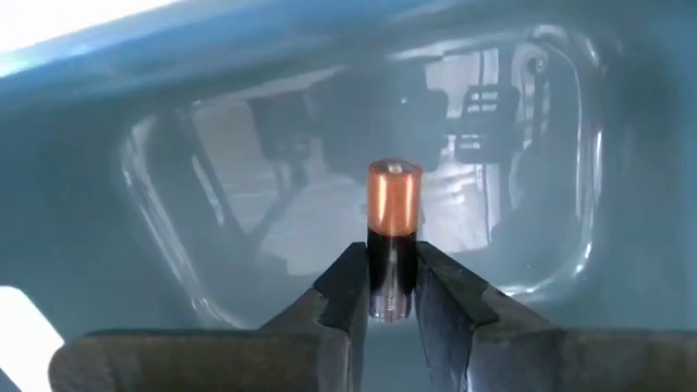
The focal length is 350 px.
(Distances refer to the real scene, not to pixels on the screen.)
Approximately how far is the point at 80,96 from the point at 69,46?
0.02 metres

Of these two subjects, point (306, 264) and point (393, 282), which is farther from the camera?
point (306, 264)

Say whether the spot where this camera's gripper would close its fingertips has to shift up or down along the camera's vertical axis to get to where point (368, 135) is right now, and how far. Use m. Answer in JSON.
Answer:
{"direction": "up", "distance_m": 0.042}

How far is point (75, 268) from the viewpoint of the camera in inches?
4.77

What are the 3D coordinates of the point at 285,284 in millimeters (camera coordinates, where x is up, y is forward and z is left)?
(-40, 165, 32)

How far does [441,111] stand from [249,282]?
113mm

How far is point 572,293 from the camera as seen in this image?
0.16 m

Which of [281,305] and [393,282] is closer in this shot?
[393,282]

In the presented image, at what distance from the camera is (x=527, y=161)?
0.450 feet

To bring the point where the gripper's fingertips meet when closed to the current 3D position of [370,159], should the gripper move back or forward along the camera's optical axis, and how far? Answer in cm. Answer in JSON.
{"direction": "forward", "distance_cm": 2.8}

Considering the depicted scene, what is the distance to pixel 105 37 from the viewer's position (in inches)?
4.88

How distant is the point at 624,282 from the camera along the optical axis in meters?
0.16

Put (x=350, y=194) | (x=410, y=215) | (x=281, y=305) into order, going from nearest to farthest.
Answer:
(x=410, y=215), (x=350, y=194), (x=281, y=305)

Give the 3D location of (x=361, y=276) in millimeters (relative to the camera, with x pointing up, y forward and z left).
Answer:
(-18, 82, -2)

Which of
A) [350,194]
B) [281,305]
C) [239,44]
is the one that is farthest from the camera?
[281,305]

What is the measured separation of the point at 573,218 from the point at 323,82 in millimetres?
116

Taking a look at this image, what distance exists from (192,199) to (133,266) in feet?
0.11

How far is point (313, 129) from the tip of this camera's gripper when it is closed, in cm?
5.7

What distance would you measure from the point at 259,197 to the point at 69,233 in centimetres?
6.6

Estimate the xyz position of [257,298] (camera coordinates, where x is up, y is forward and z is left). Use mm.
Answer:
(-48, 170, 46)

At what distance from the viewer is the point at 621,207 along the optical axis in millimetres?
144

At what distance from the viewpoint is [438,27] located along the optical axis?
11.5cm

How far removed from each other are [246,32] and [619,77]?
131 millimetres

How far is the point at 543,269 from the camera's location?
15.6 cm

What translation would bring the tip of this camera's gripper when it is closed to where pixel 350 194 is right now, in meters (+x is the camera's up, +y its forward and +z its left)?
(0.021, 0.034, 0.012)

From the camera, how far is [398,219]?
0.302 feet

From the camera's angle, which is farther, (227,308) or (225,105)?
(227,308)
